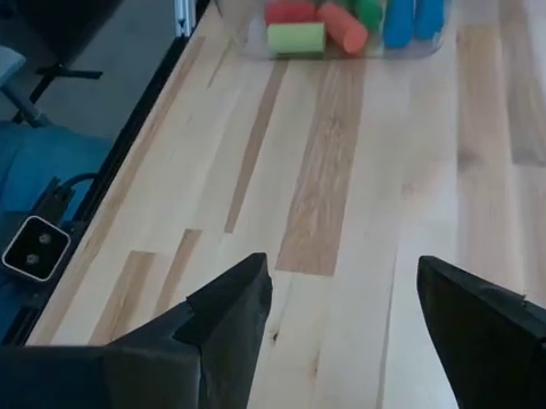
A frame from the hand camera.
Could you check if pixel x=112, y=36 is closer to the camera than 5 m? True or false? true
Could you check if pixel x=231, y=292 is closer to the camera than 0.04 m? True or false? false
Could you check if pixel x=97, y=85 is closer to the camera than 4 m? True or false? true
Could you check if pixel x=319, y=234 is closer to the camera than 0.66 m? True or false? true
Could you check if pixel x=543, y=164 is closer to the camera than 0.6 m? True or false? true
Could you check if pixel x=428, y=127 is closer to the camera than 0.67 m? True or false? true
